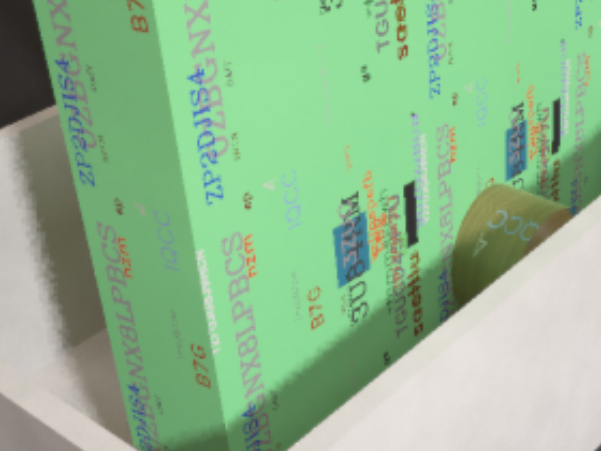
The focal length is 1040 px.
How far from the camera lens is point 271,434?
1.272 feet

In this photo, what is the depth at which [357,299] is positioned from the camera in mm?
410

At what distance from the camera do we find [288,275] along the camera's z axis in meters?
0.38

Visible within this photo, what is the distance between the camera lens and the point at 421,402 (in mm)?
321
